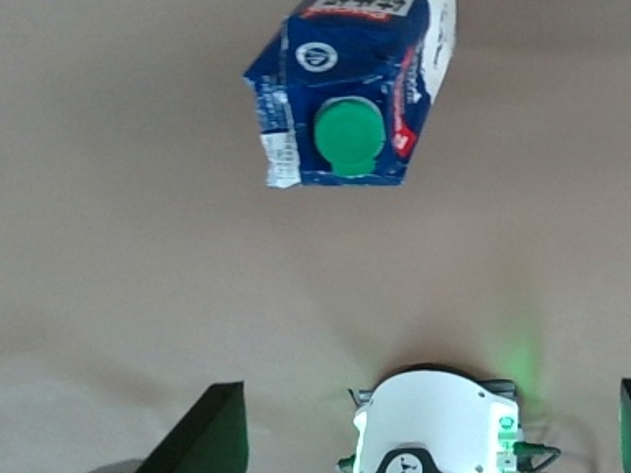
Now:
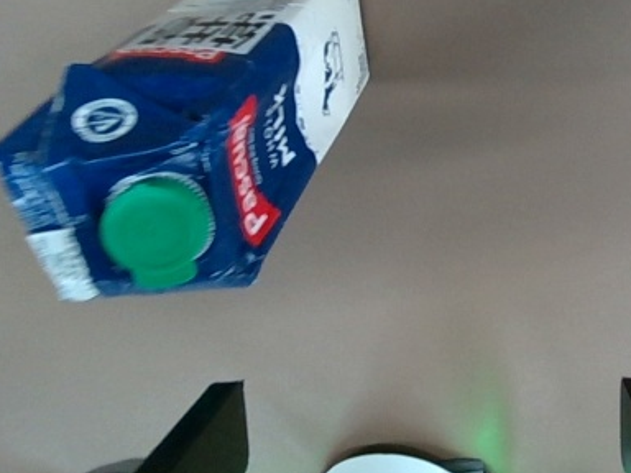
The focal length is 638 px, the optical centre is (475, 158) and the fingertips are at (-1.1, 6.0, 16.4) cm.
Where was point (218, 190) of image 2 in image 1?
[388, 112]
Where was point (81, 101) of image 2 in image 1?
[299, 42]
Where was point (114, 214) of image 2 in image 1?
[323, 122]
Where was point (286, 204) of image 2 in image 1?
[417, 131]
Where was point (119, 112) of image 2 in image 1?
[324, 52]
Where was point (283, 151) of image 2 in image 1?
[414, 92]
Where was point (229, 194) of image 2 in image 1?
[392, 116]
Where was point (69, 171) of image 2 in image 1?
[298, 90]
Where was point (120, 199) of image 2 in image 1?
[328, 112]
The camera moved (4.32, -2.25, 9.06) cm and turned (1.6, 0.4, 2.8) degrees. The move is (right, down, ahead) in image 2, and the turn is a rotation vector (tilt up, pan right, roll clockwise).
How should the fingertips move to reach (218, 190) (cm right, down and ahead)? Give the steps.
Same point in image 1: (388, 112)
Lens distortion: small
Without the rotation = (388, 112) rotated by (-1.6, -0.4, -2.8) degrees = (382, 134)
Shift in x = 382 − 218 = 164 px
Pixels from centre = 382 − 475 = -93 px
Depth = (focal length × move right − pixels from centre × move ahead) ÷ shift = (638 × 4.32 − (-93) × 9.06) ÷ 164 = (2756.16 − (-842.58)) ÷ 164 = 3598.74 ÷ 164 = 21.9 cm
Right of the camera = (x − centre x) × depth ÷ focal length = (218 − 475) × 21.9 ÷ 638 = -8.8 cm
Down from the camera = (y − centre y) × depth ÷ focal length = (190 − 158) × 21.9 ÷ 638 = 1.1 cm
Offset = (right, down, depth) − fingertips = (-8.8, 1.1, 21.9) − (-1.1, 6.0, 16.4) = (-7.7, -4.9, 5.5) cm
Between the fingers? no
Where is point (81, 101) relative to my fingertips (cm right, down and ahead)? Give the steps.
Same point in image 1: (299, 42)
Lens distortion: small
Without the rotation = (299, 42) rotated by (-1.6, -0.4, -2.8) degrees = (290, 69)
Shift in x = 290 − 81 = 209 px
Pixels from centre = 290 − 475 = -185 px
Depth = (focal length × move right − pixels from centre × move ahead) ÷ shift = (638 × 4.32 − (-185) × 9.06) ÷ 209 = (2756.16 − (-1676.1)) ÷ 209 = 4432.26 ÷ 209 = 21.2 cm
Right of the camera = (x − centre x) × depth ÷ focal length = (81 − 475) × 21.2 ÷ 638 = -13.1 cm
Down from the camera = (y − centre y) × depth ÷ focal length = (101 − 158) × 21.2 ÷ 638 = -1.9 cm
Offset = (right, down, depth) − fingertips = (-13.1, -1.9, 21.2) − (-1.1, 6.0, 16.4) = (-12.0, -7.9, 4.8) cm
Between the fingers? no
